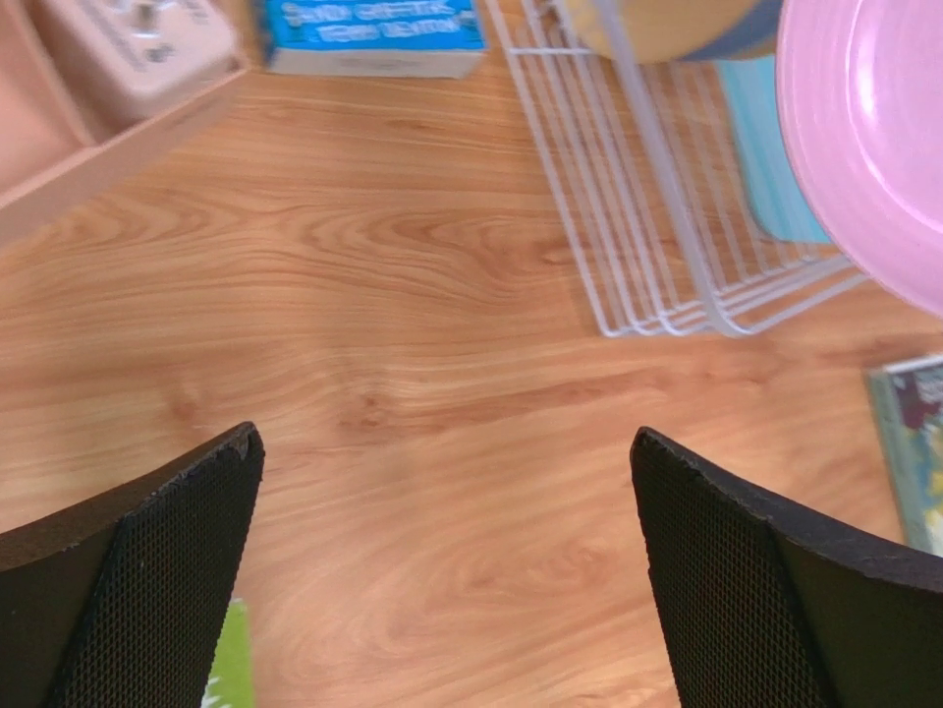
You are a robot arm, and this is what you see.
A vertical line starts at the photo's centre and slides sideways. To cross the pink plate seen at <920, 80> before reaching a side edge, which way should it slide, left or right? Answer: right
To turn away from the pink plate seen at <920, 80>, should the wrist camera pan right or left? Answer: left
